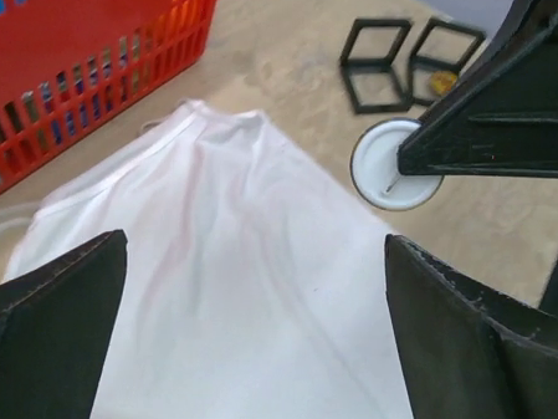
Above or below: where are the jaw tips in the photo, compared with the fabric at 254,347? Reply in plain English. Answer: The jaw tips appear above the fabric at 254,347 in the photo.
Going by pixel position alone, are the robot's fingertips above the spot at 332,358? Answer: Yes.
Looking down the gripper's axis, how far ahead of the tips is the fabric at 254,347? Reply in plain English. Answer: 0.069 metres along the approach axis.
